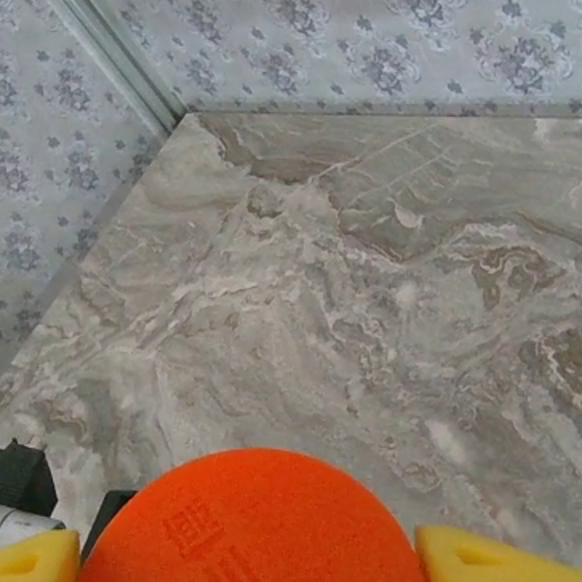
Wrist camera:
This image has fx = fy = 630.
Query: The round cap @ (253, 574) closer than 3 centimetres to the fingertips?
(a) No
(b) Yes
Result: b
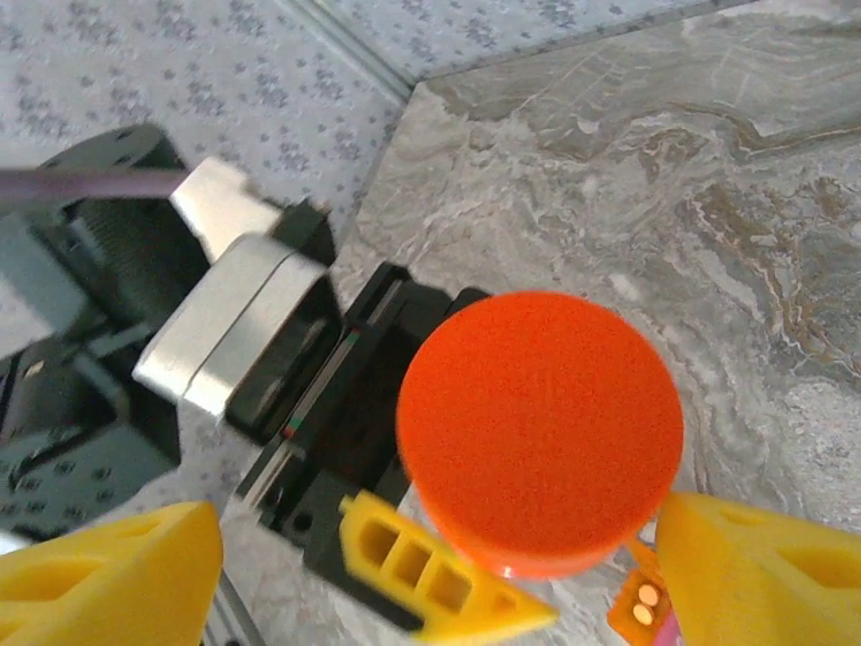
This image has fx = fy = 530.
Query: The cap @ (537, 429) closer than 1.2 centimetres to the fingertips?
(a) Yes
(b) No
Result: b
